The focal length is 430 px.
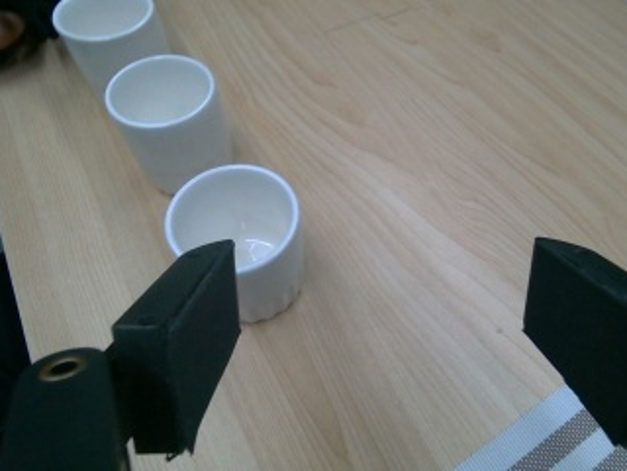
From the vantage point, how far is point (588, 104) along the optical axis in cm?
34.0

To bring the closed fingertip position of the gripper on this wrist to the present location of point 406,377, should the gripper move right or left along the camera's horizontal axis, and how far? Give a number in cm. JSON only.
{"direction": "right", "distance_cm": 3.4}

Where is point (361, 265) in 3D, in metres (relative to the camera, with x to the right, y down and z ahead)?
(0.031, 0.019, 0.267)

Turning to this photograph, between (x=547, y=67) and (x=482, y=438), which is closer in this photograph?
(x=482, y=438)

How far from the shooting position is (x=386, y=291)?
10.13 inches

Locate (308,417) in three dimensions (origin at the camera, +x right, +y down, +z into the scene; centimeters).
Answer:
(-0.2, 9.4, 22.2)

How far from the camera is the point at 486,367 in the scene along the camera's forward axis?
9.12 inches

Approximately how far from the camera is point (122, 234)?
0.926 ft

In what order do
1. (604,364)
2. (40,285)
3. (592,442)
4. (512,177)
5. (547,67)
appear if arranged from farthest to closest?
(547,67), (512,177), (40,285), (592,442), (604,364)

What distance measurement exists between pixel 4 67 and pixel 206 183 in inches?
10.68

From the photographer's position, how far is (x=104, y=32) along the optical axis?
321mm

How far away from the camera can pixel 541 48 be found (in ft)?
1.246

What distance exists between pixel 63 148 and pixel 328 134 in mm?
192

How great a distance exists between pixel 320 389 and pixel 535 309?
15.9 cm

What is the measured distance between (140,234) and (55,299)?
0.059 metres

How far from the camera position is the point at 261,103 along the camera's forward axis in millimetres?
343

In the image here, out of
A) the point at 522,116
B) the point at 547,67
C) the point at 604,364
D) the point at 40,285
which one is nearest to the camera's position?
the point at 604,364

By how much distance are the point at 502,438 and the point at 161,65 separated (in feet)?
0.942

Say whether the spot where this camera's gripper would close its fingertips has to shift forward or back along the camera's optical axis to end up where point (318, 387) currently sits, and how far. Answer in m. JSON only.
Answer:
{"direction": "forward", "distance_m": 0.118}

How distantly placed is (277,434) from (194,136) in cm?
16.8

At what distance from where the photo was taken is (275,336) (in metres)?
0.245

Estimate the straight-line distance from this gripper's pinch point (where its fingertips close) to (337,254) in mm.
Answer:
160

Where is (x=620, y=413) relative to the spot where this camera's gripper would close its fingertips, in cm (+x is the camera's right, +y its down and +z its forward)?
(3.4, 2.4, -4.4)

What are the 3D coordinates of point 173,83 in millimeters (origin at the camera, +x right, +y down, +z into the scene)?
(-87, -96, 274)

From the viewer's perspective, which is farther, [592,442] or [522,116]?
[522,116]

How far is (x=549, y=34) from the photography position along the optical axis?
1.281ft
